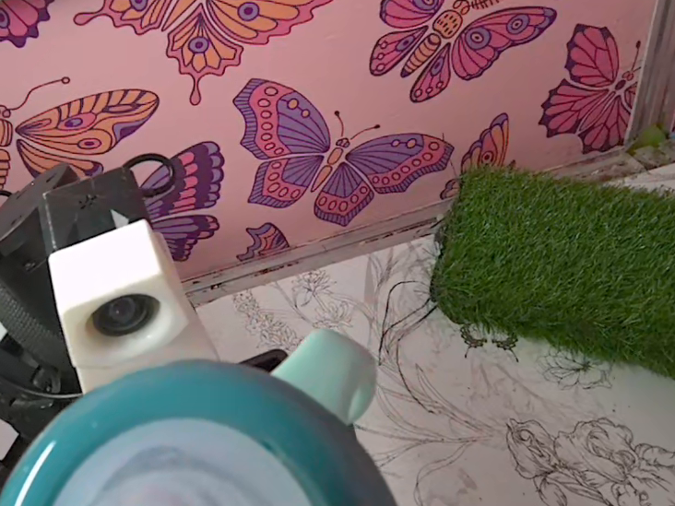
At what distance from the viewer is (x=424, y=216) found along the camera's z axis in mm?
863

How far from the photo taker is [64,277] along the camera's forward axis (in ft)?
0.51

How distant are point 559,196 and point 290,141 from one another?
29.9 cm

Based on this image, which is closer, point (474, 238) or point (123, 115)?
point (123, 115)

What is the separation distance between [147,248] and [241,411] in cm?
8.6

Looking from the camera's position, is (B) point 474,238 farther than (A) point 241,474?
Yes

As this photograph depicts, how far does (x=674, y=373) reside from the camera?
624 mm

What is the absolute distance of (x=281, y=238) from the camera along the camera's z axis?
84.5 cm

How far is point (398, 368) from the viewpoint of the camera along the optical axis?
0.66m

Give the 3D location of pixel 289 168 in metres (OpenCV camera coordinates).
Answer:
(-0.066, -0.100, 0.777)

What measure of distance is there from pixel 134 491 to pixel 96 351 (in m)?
0.10

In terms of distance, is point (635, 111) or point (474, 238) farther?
point (635, 111)

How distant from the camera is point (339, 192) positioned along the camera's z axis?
827mm

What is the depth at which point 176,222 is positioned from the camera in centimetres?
77.2

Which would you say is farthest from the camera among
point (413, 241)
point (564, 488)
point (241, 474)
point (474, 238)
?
point (413, 241)

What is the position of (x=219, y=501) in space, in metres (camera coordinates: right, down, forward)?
(-0.015, 0.029, 0.078)

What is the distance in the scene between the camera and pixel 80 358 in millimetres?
163

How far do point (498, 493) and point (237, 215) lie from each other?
41.4cm

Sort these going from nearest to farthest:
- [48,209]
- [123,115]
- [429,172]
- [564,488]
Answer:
[48,209]
[564,488]
[123,115]
[429,172]

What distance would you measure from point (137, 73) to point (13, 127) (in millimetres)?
151

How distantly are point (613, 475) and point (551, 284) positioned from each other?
16.6 cm

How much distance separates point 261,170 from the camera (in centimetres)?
76.6

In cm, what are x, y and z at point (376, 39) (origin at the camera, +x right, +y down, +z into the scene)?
(3.6, -22.2, 70.8)
